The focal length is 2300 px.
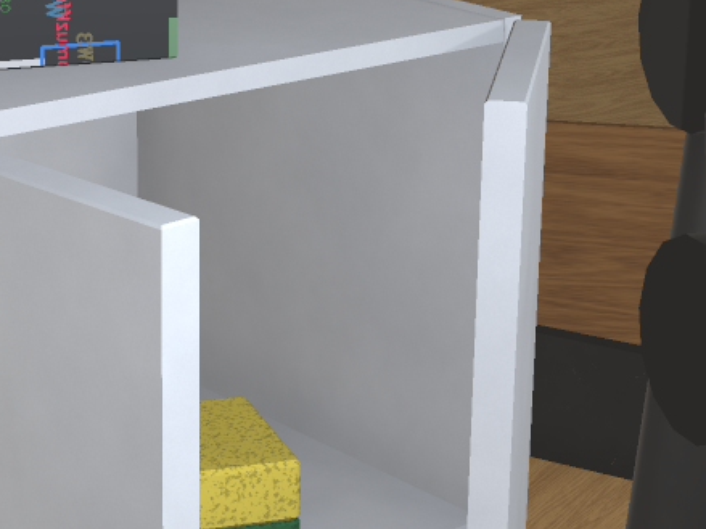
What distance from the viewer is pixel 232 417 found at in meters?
0.95

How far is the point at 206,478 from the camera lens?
0.90 m

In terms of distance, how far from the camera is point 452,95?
0.90 meters

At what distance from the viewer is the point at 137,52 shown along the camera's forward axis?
79.8 centimetres

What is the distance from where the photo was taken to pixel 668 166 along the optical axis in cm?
258.3

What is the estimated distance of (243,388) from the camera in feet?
3.43

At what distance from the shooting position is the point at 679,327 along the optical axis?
107.5 cm

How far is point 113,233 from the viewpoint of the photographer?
633 mm

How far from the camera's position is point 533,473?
2044 mm

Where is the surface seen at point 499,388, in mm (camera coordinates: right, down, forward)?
(50, 42, 785)
